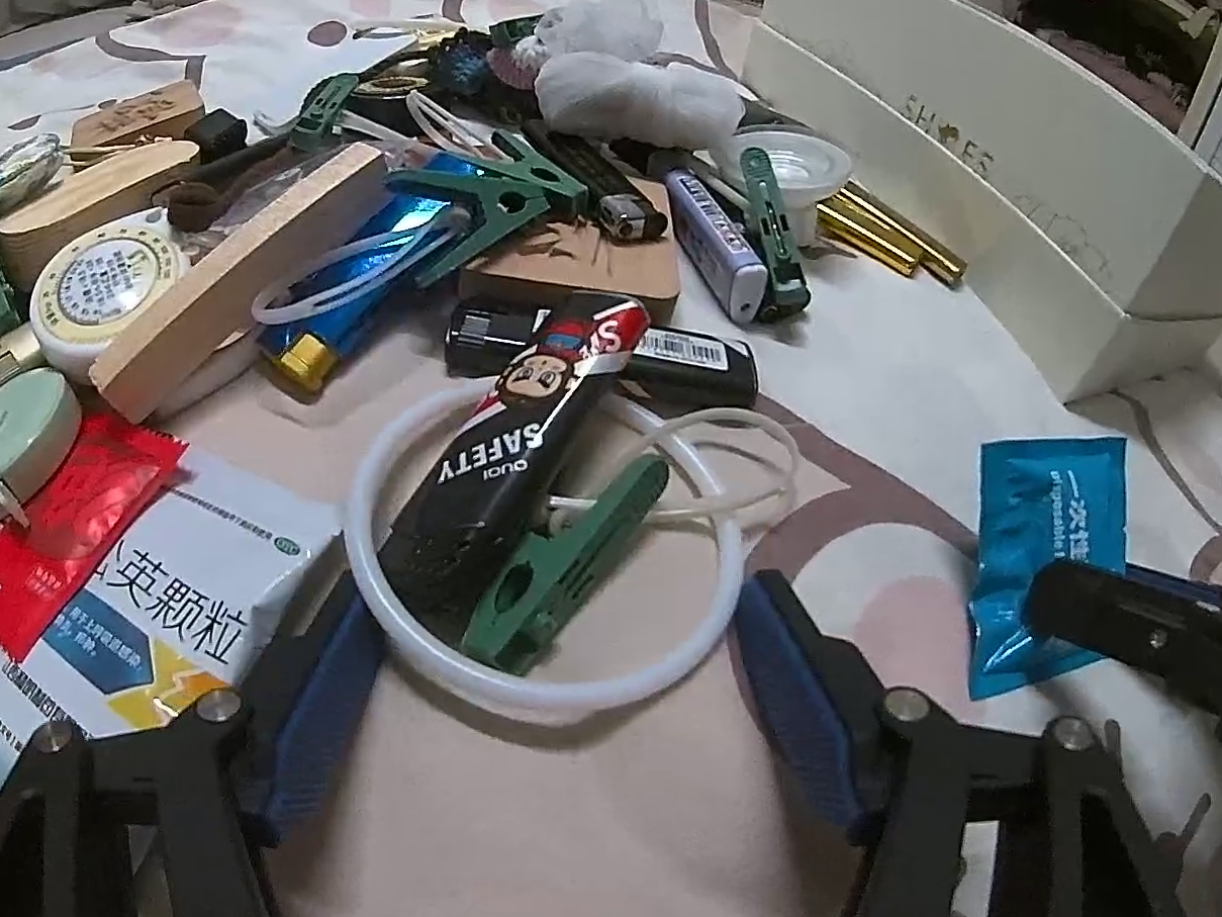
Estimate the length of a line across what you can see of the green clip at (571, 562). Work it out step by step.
Actual size ≈ 1.6 cm
Edge pixels: (533, 533), (598, 583)
Size in the image = √((598 - 533)² + (583 - 533)²) = 82 px
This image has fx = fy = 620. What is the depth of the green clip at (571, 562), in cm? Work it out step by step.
Distance = focal length × actual size / size in the image = 620 × 1.6 / 82 = 12.1 cm
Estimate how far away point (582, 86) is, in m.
0.189
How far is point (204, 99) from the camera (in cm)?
26.4
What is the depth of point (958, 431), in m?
0.162
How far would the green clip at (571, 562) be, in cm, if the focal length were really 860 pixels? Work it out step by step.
Distance = focal length × actual size / size in the image = 860 × 1.6 / 82 = 16.8 cm
